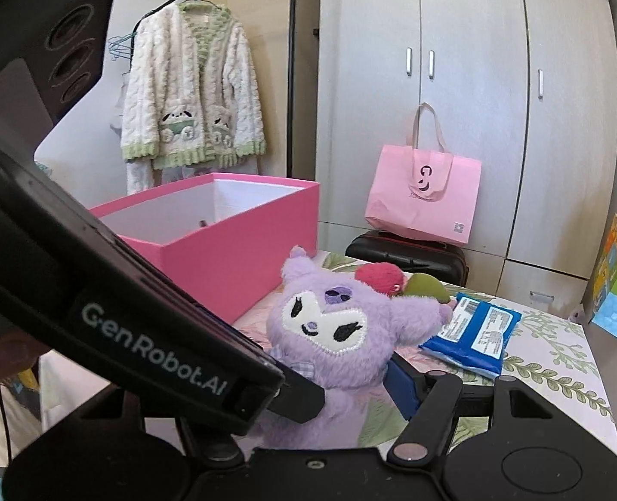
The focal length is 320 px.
From where the camera stands, is the spot at pixel (106, 445) or the spot at pixel (522, 275) closer? Tell me briefly. The spot at pixel (106, 445) is closest.
From where the camera stands, is the spot at pixel (94, 172) or the spot at pixel (247, 385) closer? Tell me briefly. The spot at pixel (247, 385) is closest.
From where the camera stands, is the spot at pixel (113, 185) or the spot at pixel (211, 340) closer? Tell me briefly. The spot at pixel (211, 340) is closest.
Find the depth of the spot at pixel (331, 127). Tell me briefly. I'd say 1039mm.
Between the spot at pixel (106, 445) and the spot at pixel (331, 127), what's the distance? Tell me briefly. It's about 1100mm.
What's the spatial distance between the spot at pixel (113, 185) and the spot at pixel (522, 275)? Tell me briefly. Around 1789mm.
